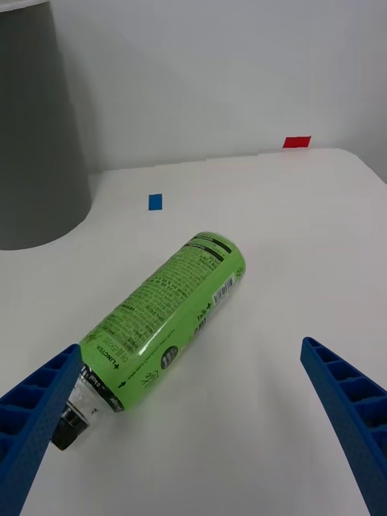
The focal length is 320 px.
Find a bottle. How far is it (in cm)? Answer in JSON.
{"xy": [121, 359], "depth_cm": 21.5}
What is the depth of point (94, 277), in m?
0.349
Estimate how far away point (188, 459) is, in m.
0.223
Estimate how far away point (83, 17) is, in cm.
37.6
